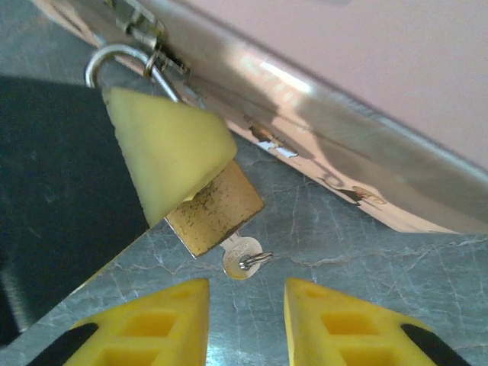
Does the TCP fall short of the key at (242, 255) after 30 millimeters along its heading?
Yes.
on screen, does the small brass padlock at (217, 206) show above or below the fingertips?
Above.
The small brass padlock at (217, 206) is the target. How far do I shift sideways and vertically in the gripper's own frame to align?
Left 10 millimeters / up 23 millimeters.
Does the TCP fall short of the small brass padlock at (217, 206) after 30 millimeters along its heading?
No.
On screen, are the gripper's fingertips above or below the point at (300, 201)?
Below.
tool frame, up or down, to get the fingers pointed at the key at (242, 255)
Down.
